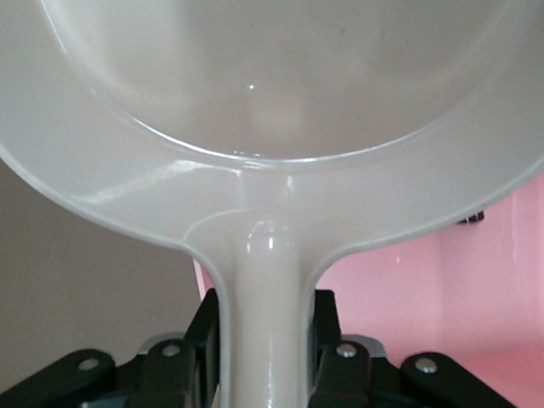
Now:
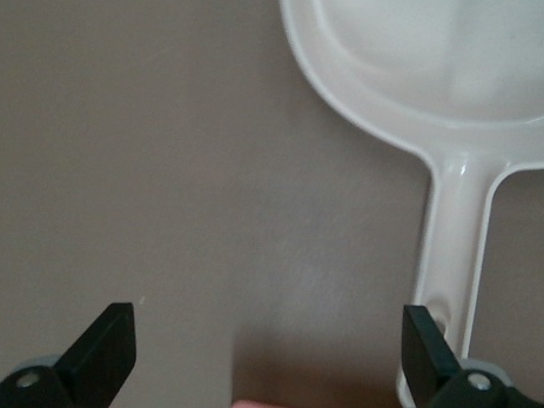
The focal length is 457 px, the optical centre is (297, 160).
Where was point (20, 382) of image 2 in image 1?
on the gripper
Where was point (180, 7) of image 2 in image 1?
out of view
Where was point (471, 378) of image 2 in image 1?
on the gripper
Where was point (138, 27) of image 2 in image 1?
out of view
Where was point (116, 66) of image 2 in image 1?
out of view
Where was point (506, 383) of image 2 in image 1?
on the gripper
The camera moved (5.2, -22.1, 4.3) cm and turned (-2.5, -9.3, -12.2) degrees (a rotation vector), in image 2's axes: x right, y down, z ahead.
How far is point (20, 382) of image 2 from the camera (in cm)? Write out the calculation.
In image 1: it moves with the camera, so can't triangulate
Depth ≈ 10.3 cm
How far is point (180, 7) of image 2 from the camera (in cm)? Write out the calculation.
In image 1: out of view, so can't triangulate
Depth ≈ 29.4 cm
